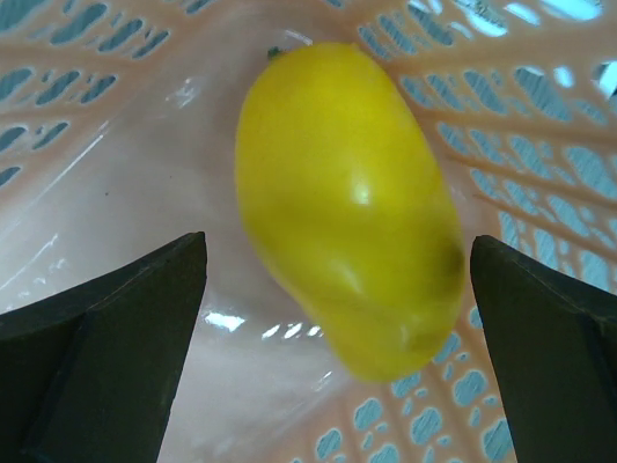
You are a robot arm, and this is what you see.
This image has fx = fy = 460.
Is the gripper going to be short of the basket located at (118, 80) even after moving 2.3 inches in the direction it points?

No.

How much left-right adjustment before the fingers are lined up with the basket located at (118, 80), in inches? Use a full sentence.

The left/right gap between the gripper fingers and the basket located at (118, 80) measures 2.9 inches to the left.

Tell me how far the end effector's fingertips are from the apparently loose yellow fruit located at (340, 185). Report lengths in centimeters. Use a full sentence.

The separation between the fingertips and the apparently loose yellow fruit located at (340, 185) measures 3.4 centimeters.

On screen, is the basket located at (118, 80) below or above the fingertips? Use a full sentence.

The basket located at (118, 80) appears above the fingertips in the picture.

